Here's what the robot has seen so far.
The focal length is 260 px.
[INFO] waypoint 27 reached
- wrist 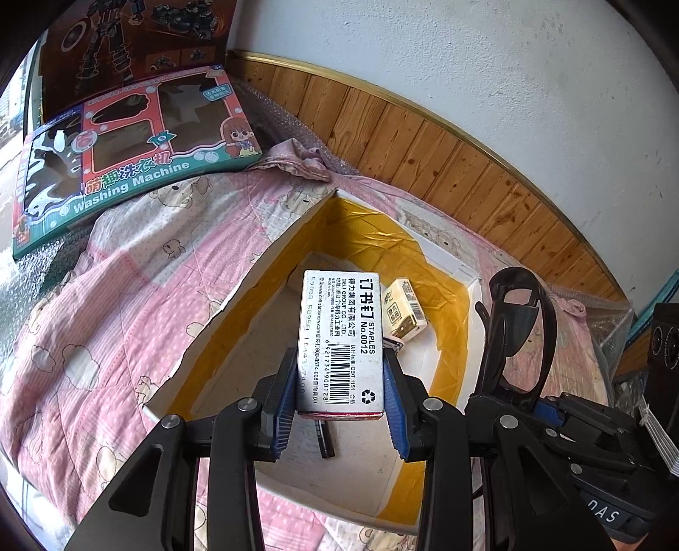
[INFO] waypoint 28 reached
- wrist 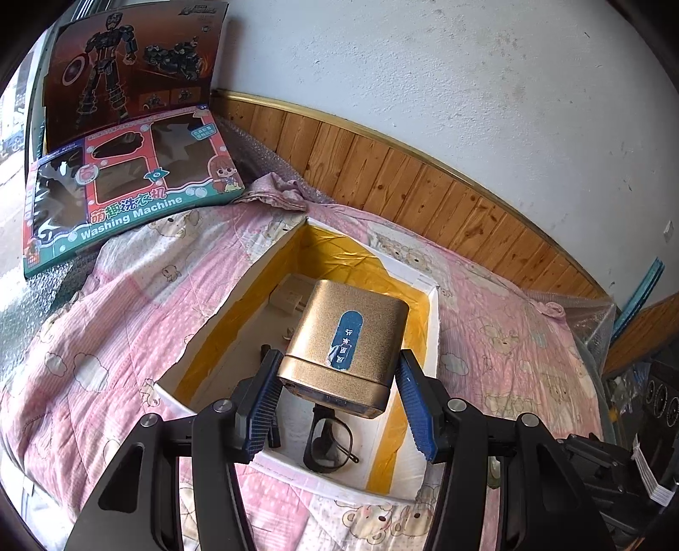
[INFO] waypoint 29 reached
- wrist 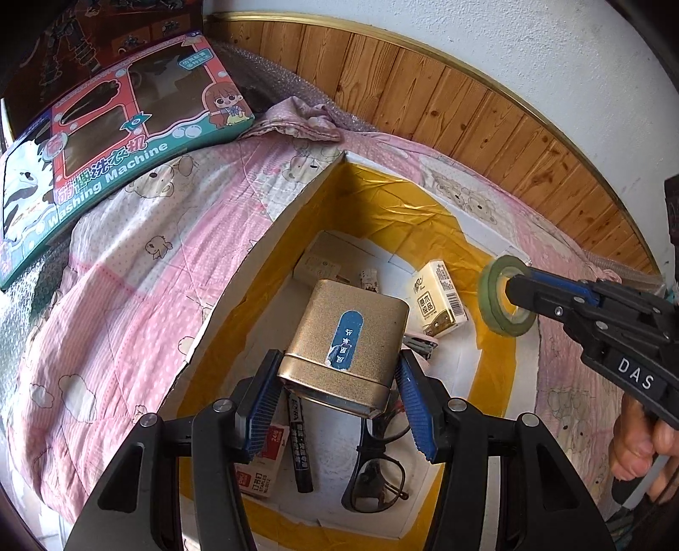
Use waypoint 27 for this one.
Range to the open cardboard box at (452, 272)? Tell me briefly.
Maybe 0.324 m.
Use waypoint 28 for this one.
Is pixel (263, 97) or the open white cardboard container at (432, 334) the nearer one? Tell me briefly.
The open white cardboard container at (432, 334) is closer to the camera.
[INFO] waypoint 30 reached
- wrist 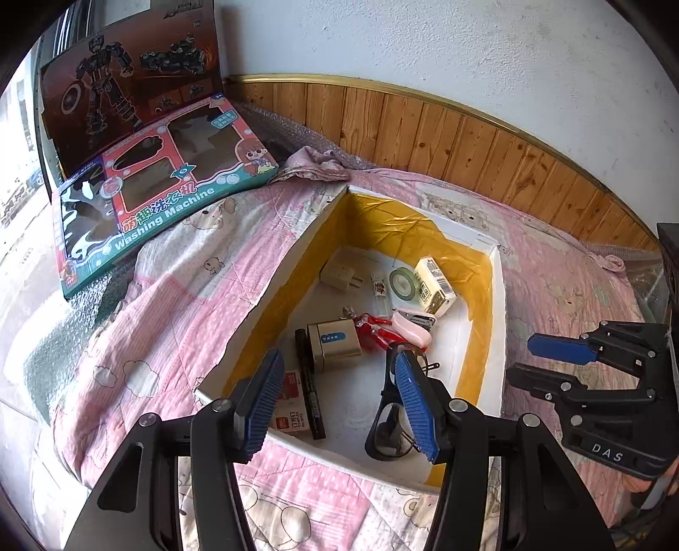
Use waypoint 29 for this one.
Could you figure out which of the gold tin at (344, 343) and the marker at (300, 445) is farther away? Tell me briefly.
The marker sits farther back.
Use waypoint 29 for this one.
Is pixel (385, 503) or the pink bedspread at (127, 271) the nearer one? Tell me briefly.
It's pixel (385, 503).
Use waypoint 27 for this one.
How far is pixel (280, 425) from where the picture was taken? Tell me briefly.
Depth: 0.074 m.
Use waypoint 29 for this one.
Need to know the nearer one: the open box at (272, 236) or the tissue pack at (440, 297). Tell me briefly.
The open box is closer to the camera.
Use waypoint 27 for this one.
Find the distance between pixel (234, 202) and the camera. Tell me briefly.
That's 0.400 m.
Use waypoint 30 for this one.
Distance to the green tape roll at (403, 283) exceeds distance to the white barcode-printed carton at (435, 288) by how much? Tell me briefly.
Looks like 0.056 m.
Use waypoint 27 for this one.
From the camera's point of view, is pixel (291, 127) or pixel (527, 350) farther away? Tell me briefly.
Farther: pixel (291, 127)
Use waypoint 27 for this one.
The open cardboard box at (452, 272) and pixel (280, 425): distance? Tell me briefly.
About 0.309 m, straight-line.
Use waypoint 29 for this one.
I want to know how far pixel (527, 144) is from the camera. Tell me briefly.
Somewhere near 0.386 m.
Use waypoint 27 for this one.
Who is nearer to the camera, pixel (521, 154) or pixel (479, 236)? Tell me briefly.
Should be pixel (521, 154).
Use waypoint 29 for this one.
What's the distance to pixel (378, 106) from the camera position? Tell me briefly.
0.438 m.
